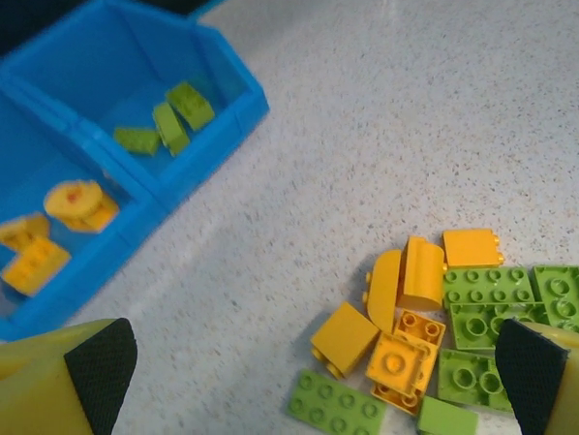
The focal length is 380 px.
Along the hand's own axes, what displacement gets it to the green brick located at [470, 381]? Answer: 4.0 inches right, 5.6 inches down, 3.9 inches forward.
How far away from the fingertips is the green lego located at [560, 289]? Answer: About 10.2 inches.
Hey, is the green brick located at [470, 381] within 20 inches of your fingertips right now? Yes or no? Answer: Yes.
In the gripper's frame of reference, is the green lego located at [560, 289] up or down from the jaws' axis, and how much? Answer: 4.3 inches down.
